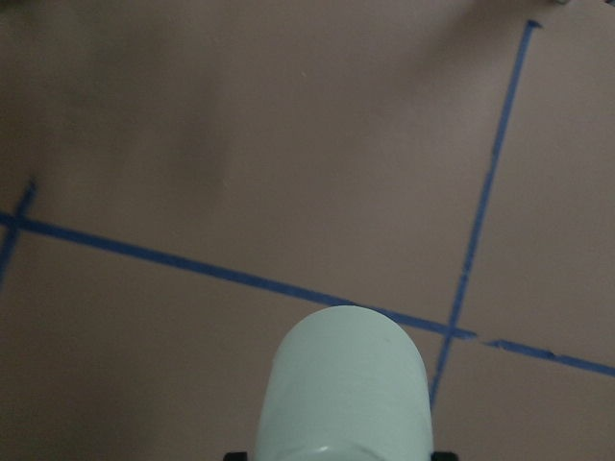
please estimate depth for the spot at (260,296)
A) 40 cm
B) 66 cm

A

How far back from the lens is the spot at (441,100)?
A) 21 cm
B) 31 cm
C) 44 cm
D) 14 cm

C

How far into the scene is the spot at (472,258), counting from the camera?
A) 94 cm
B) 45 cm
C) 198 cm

B

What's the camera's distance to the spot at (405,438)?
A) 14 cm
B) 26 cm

A

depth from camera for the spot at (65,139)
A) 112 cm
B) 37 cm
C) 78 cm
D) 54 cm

B

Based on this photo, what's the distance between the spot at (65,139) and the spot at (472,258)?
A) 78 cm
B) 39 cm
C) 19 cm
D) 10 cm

B

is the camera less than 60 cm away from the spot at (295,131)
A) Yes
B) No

A

